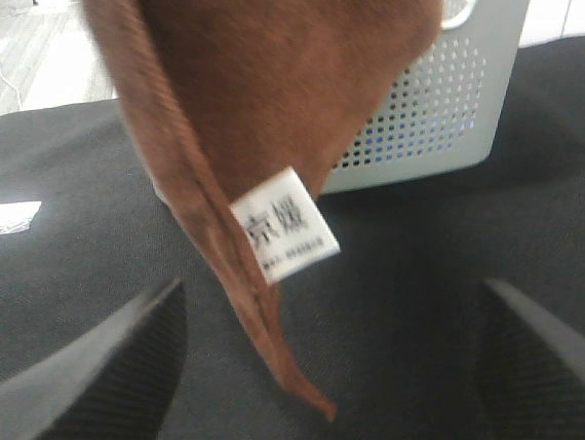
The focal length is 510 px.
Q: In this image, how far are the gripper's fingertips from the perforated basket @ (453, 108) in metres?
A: 0.329
